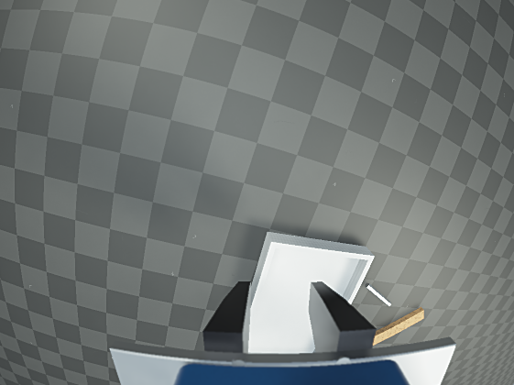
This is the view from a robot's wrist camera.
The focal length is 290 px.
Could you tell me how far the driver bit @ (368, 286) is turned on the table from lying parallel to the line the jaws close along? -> Roughly 42 degrees.
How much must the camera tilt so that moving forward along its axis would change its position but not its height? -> Roughly 68 degrees.
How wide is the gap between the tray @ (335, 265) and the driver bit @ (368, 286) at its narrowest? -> Roughly 0.6 in.
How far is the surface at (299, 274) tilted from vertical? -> Roughly 90 degrees.
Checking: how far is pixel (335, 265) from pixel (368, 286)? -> Roughly 1.6 in.
